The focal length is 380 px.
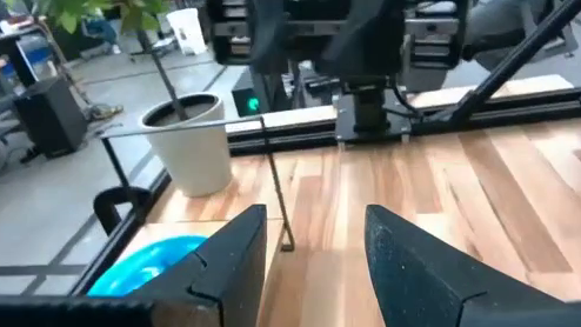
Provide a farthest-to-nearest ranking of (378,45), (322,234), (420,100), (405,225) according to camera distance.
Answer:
(420,100), (322,234), (378,45), (405,225)

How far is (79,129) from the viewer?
3.549 m

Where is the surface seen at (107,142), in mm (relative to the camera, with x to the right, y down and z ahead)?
(-219, -25, 453)

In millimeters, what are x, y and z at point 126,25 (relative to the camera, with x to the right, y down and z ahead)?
(-206, -174, 472)

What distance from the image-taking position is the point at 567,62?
2.167 metres

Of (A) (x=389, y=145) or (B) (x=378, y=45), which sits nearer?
(B) (x=378, y=45)

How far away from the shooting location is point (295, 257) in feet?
1.521

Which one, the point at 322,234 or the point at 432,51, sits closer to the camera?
the point at 432,51

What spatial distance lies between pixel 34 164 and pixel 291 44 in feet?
12.459

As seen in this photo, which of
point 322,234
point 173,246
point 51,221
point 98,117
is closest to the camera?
point 173,246

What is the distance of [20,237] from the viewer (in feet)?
7.593

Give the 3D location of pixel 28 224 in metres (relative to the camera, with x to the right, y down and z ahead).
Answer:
(-1.694, 0.392, 2.433)

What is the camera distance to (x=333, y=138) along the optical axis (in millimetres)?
675

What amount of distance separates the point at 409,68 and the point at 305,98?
238.8 centimetres

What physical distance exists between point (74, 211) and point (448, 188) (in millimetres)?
2530

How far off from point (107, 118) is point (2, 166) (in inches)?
39.38

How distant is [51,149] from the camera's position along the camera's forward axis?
3343 millimetres

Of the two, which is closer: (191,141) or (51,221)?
(191,141)

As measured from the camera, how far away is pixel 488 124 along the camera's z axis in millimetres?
618

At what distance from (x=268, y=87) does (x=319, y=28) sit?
1.711 meters

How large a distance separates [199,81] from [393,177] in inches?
147.27

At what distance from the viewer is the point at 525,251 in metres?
0.400

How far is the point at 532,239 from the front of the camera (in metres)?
0.410
